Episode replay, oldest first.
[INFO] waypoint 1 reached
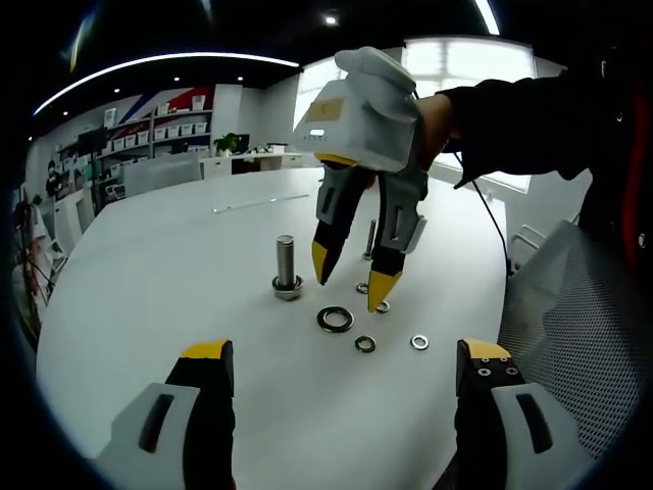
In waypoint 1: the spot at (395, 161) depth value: 11.9 cm
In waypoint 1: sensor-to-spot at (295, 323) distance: 20.2 cm
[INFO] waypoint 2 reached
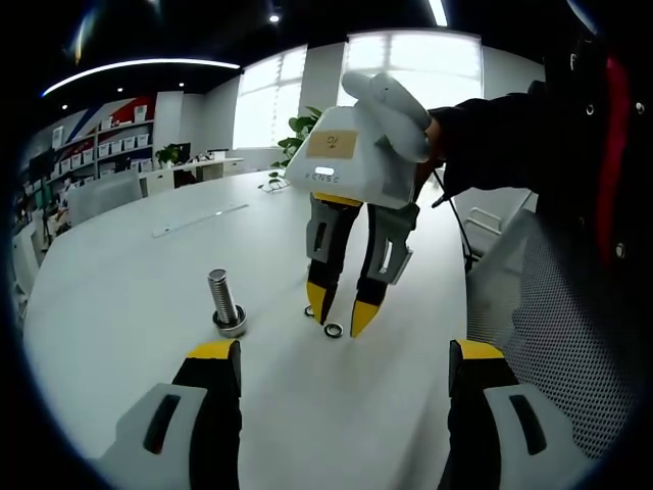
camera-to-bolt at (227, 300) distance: 17.5 cm
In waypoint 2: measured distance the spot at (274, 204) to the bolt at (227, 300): 48.7 cm
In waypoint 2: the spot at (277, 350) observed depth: 18.3 cm
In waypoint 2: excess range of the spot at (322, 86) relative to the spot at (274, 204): 174.6 cm
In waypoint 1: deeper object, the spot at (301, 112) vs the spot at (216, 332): the spot at (301, 112)
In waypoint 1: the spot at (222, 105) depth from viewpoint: 379.9 cm
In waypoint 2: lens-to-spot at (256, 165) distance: 338.3 cm
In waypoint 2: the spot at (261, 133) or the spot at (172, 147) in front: the spot at (172, 147)
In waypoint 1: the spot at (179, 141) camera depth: 341.0 cm
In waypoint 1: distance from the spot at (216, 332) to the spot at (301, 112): 448.0 cm
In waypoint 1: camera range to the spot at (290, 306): 22.2 cm
